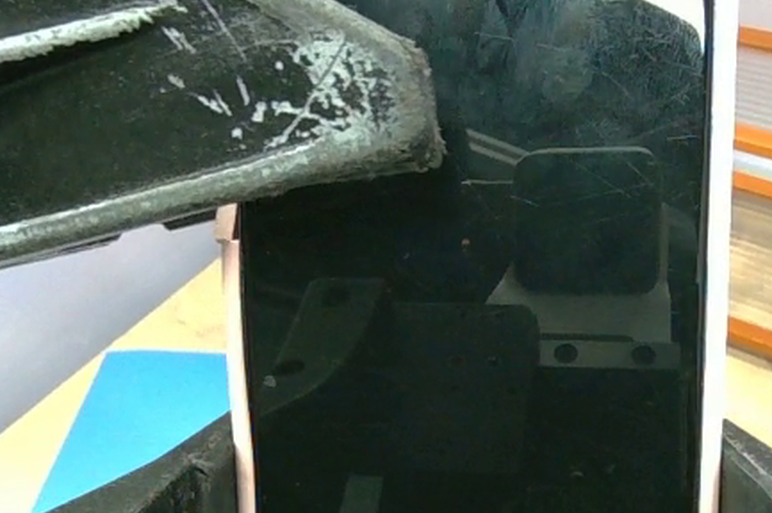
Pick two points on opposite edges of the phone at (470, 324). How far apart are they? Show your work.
Physical size: about 7.4 cm
Edge pixels: (229, 322), (725, 327)
Size in the image = sqrt((725 - 229)^2 + (327 - 322)^2) = 496 px
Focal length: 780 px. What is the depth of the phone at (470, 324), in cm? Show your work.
Depth = focal length * physical size / size in the image = 780 * 7.4 / 496 = 11.6 cm
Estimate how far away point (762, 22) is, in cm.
61.0
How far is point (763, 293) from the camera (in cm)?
62.5
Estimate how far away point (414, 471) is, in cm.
11.8
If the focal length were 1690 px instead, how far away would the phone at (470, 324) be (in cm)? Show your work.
Depth = focal length * physical size / size in the image = 1690 * 7.4 / 496 = 25.2 cm
